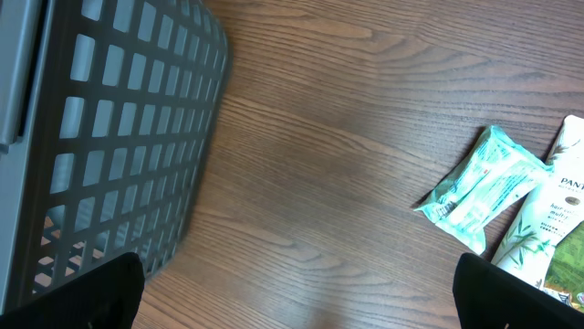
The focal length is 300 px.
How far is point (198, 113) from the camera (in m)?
0.345
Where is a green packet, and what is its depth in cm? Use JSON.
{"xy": [564, 277], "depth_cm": 30.5}
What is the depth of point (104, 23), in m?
0.173
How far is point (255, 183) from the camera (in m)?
0.405
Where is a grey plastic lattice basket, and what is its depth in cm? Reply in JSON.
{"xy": [120, 68], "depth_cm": 19.8}
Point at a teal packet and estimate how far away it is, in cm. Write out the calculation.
Pixel: (502, 172)
Opposite edges: (447, 232), (522, 147)
Apparent span = sqrt((522 - 447)^2 + (232 - 147)^2) = 113 px
Real span ≈ 11.5 cm
Distance = focal length * real span / apparent span = 300 * 11.5 / 113 = 30.5 cm
